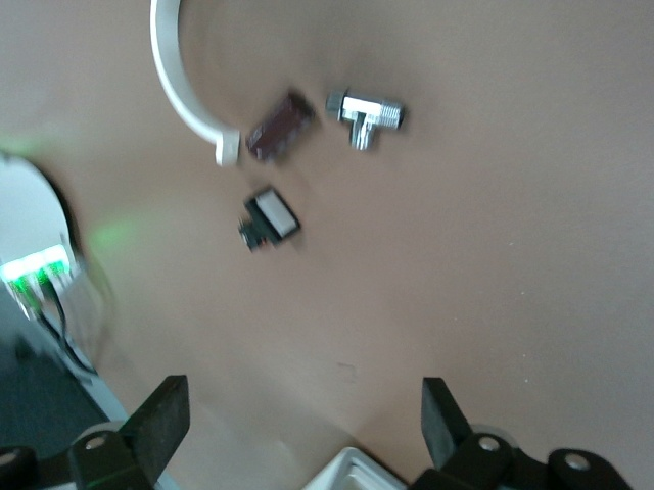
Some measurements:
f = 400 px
Lining up the fingers on the chrome fitting located at (365, 110) means moving them 1 in right and 6 in up.
Along where the gripper points, the separation between its tips and the chrome fitting located at (365, 110) is 6 in.
